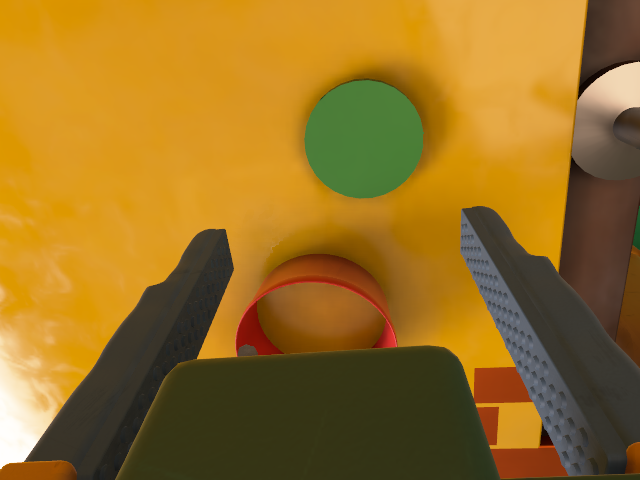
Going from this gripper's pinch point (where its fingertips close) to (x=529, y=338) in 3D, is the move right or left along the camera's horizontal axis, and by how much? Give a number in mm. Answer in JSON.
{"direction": "right", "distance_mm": 36}

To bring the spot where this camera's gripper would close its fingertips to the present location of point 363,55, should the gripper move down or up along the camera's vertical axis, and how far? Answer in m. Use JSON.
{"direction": "up", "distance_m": 0.105}

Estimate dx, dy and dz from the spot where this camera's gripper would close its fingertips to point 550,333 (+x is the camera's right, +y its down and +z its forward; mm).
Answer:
(39, 19, -70)

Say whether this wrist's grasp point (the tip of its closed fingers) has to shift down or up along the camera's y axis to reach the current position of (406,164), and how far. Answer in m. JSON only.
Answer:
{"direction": "up", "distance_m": 0.045}

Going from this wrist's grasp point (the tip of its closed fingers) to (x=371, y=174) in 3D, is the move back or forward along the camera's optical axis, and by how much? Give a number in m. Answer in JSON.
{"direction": "forward", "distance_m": 0.121}

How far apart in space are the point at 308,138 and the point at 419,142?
2.56 inches

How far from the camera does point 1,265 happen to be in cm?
35.2

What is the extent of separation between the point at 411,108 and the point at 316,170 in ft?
0.217

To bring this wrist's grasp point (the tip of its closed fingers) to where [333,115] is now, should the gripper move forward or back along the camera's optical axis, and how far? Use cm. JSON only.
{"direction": "forward", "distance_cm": 10.9}

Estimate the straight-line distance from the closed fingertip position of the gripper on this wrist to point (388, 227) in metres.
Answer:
0.150

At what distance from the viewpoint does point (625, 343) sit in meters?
0.659

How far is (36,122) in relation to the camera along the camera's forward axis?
0.998ft

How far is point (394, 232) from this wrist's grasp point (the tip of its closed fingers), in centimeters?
15.2

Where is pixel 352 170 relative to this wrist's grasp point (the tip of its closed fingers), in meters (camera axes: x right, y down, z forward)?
(0.012, -0.042, 0.121)

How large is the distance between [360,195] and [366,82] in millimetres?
67

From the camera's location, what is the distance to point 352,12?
0.863ft

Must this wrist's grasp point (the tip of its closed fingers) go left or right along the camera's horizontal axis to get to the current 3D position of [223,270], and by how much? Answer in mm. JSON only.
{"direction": "left", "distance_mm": 40}

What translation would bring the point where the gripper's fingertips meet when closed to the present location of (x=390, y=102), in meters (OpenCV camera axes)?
(0.032, -0.078, 0.103)

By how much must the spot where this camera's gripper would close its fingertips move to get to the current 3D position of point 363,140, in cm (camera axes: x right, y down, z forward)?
(1.8, -5.8, 11.3)

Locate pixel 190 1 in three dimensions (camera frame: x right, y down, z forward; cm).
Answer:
(-7.2, -13.3, 26.7)
